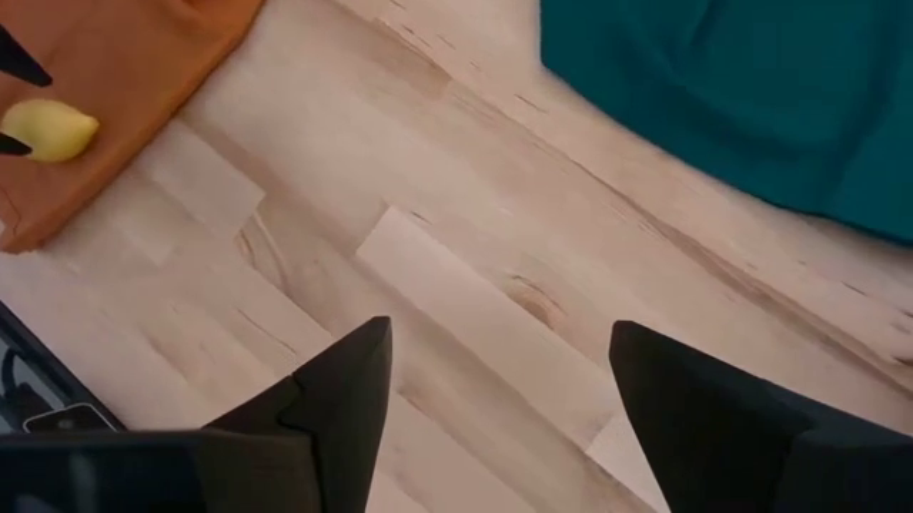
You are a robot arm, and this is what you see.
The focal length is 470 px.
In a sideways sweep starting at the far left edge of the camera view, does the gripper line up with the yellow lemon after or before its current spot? Before
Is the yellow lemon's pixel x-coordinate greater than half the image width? No
